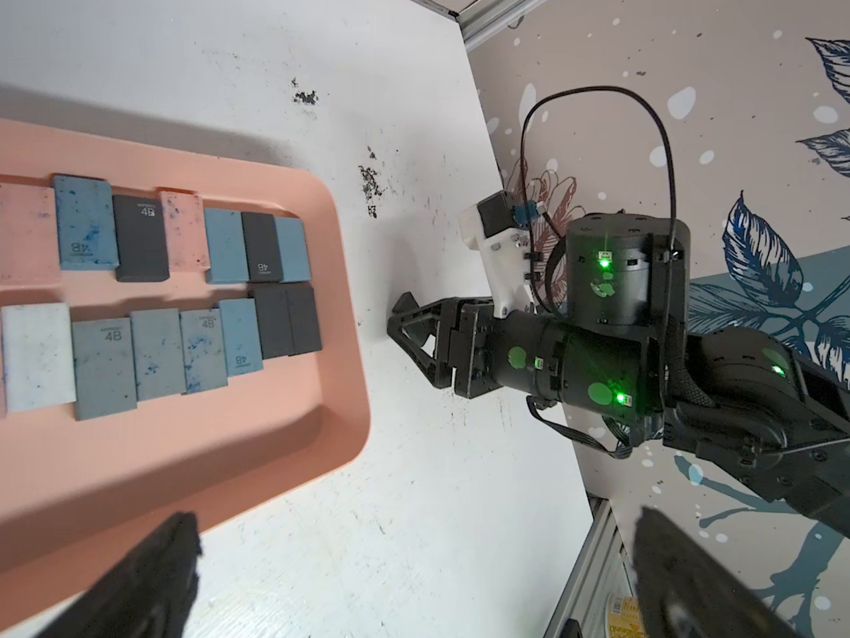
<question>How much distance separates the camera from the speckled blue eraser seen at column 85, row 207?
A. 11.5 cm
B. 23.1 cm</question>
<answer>B</answer>
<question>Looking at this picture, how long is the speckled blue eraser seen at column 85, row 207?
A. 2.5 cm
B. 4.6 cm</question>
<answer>B</answer>
